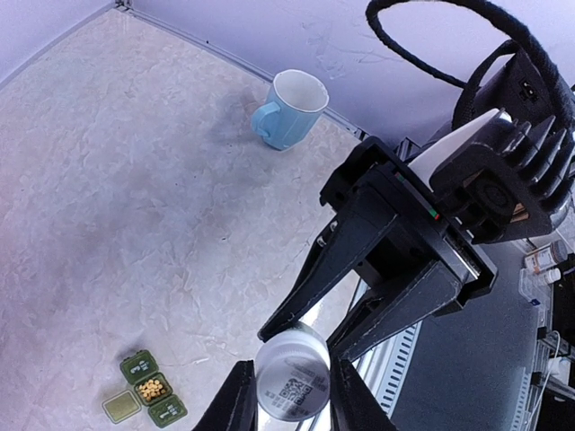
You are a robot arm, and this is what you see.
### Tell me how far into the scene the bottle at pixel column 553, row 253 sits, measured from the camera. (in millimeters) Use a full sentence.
The bottle at pixel column 553, row 253 appears at a camera distance of 538 millimeters.

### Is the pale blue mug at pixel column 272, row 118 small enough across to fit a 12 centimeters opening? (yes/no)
Yes

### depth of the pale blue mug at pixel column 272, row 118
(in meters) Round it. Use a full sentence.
In camera coordinates, the pale blue mug at pixel column 272, row 118 has a depth of 0.42 meters.

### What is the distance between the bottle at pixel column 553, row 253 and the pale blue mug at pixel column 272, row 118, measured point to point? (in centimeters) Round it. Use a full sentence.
The distance separating the bottle at pixel column 553, row 253 and the pale blue mug at pixel column 272, row 118 is roughly 67 centimeters.

